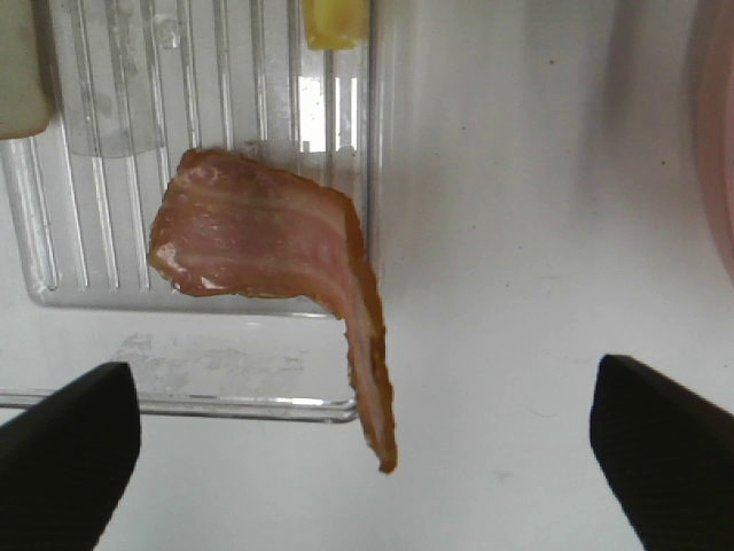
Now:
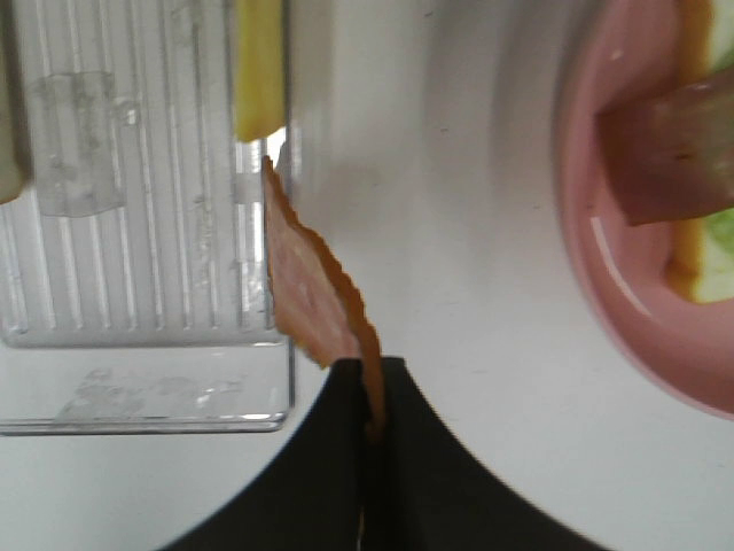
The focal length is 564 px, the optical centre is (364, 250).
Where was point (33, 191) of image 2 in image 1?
[62, 125]
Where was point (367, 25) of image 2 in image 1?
out of view
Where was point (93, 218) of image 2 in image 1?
[130, 160]
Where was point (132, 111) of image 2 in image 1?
[175, 32]
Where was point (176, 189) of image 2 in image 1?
[226, 128]
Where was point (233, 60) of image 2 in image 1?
out of view
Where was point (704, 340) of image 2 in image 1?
out of view
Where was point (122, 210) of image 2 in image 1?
[163, 151]
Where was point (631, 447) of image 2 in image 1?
out of view
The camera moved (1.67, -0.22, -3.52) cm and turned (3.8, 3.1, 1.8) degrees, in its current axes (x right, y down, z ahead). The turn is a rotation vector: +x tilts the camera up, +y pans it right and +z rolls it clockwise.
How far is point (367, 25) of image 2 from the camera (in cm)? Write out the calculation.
Match in image 1: out of view, so can't triangulate
Depth ~ 20.1 cm
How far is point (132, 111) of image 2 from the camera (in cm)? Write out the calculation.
Match in image 1: (175, 32)
Lens distortion: small
Without the rotation = (175, 32) rotated by (-3.8, -3.1, -1.8) degrees = (139, 77)
Shift in y = 77 - 111 = -34 px
Pixels from centre = 77 - 250 = -173 px
Depth = (focal length * move down - pixels from centre * move ahead) / shift = (564 * (-0.22) - (-173) * (-3.52)) / (-34) = (-124.08 - 608.96) / (-34) = -733.04 / (-34) = 21.6 cm
